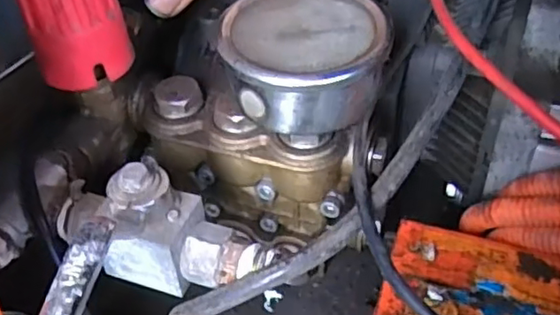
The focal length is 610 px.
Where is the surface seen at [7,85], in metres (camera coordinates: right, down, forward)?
(-0.184, -0.049, 0.408)

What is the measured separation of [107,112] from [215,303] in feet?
0.38

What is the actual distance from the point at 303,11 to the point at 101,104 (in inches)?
4.27

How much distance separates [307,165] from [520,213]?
99 mm

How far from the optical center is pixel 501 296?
255mm

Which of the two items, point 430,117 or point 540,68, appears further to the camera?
point 540,68

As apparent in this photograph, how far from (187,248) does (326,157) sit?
0.235ft

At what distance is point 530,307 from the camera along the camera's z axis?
0.25 m

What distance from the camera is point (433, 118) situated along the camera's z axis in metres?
0.25

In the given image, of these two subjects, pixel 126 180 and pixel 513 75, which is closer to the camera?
pixel 126 180

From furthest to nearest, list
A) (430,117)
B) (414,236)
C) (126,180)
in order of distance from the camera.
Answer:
1. (414,236)
2. (430,117)
3. (126,180)

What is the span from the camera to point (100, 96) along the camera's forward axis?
287 mm

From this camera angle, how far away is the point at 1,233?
24.8cm

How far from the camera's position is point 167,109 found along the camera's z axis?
0.28m

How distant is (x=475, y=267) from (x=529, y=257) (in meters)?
0.03

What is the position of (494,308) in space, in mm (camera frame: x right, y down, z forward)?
(89, 62, 251)

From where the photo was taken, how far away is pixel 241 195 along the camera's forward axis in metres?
0.30

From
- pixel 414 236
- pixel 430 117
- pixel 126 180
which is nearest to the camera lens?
pixel 126 180

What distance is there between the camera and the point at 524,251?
0.27 m

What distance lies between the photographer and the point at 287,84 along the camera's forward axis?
21.4 cm

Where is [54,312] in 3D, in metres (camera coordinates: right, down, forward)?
(-0.063, 0.043, 0.166)

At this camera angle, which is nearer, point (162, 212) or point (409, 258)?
point (162, 212)

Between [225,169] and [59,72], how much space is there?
0.281ft
